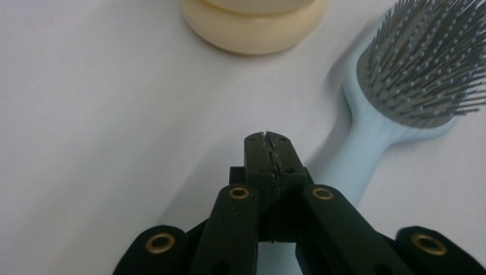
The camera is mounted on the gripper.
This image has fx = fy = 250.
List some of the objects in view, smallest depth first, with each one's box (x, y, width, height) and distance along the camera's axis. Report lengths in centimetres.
light blue hairbrush: [313, 0, 173, 205]; 13.9 cm
cream round container: [180, 0, 148, 55]; 14.4 cm

